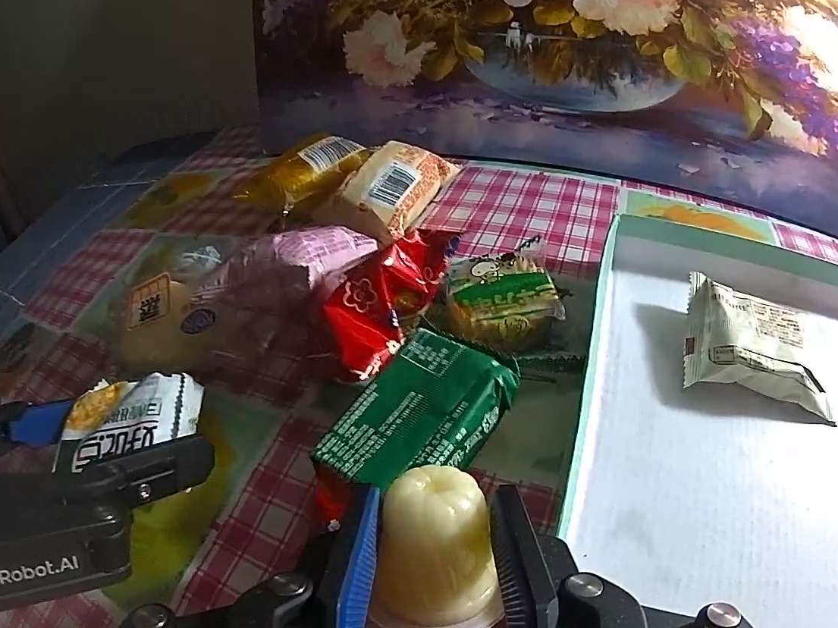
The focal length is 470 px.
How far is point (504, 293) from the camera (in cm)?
21.3
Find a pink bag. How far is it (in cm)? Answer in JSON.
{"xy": [285, 265], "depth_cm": 18.6}
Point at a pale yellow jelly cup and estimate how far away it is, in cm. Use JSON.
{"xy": [434, 544], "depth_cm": 10.9}
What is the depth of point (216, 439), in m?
0.203
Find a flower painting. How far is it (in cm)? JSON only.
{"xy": [572, 14], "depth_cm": 25.8}
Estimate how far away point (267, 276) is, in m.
0.188
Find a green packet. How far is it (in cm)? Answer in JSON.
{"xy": [422, 423], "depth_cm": 16.0}
